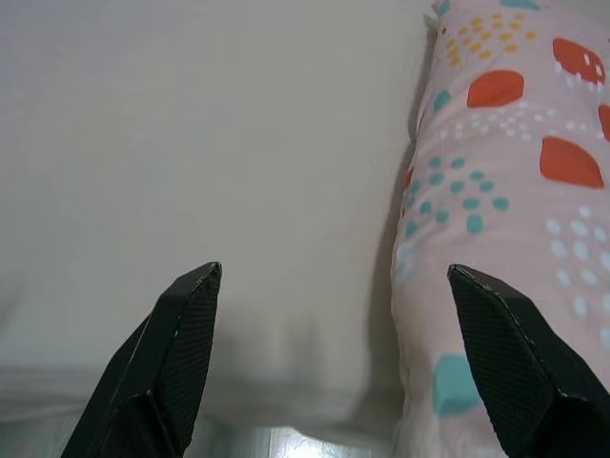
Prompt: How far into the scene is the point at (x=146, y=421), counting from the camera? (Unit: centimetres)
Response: 6.9

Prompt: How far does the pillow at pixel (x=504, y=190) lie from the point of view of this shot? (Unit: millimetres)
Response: 318

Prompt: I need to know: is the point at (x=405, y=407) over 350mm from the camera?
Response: No.

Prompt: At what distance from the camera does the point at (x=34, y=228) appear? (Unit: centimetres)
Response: 38.4

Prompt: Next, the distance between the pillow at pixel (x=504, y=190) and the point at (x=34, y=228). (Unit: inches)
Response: 17.2

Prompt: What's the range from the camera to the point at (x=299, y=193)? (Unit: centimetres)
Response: 42.9

